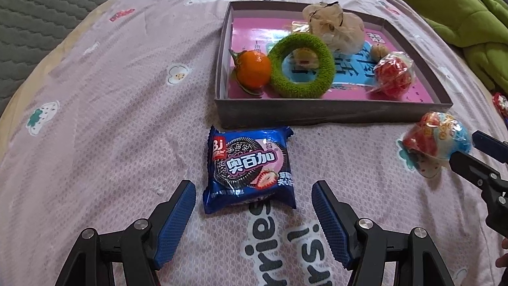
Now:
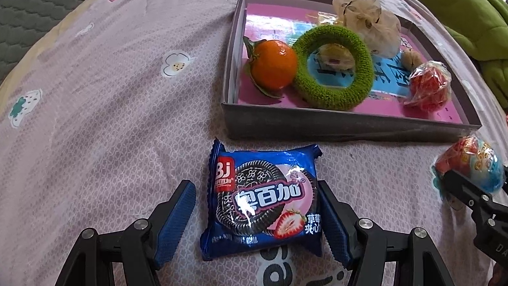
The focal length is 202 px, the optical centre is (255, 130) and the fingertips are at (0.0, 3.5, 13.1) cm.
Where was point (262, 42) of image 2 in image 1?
[243, 53]
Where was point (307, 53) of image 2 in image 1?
[281, 58]
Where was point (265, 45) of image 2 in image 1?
[245, 55]
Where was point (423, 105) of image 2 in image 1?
[386, 90]
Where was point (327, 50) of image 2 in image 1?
[298, 53]
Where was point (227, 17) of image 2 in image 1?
[216, 32]
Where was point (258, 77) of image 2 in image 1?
[242, 80]
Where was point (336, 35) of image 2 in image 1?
[302, 41]
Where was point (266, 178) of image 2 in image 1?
[249, 149]
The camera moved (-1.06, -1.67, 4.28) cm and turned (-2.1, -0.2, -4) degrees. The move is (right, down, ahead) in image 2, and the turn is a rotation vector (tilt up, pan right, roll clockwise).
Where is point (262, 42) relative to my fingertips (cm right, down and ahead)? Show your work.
Match in image 1: (243, 53)
Lens distortion: small
Without the rotation = (243, 53) rotated by (2.1, 0.2, 4) degrees = (249, 44)
Parallax in x = 249 - 262 = -13 px
Pixels from centre = 249 - 255 = -6 px
Depth = (focal length × move right - pixels from centre × move ahead) / parallax = (202 × (-1.06) - (-6) × 4.28) / (-13) = (-214.12 - (-25.68)) / (-13) = -188.44 / (-13) = 14.5 cm
Right of the camera ≈ 0.5 cm
Down from the camera ≈ -6.8 cm
Offset = (right, down, depth) - fingertips = (0.5, -6.8, 14.5) - (0.0, 3.5, 13.1) = (0.5, -10.3, 1.4) cm
If I closed now, would that point be between the fingertips? no
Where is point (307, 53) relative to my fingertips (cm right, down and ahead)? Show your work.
Match in image 1: (281, 58)
Lens distortion: too large to triangulate
Estimated depth ≈ 16.3 cm
Right of the camera ≈ 4.5 cm
Down from the camera ≈ -6.7 cm
Offset = (right, down, depth) - fingertips = (4.5, -6.7, 16.3) - (0.0, 3.5, 13.1) = (4.5, -10.2, 3.2) cm
If I closed now, would that point be between the fingertips? no
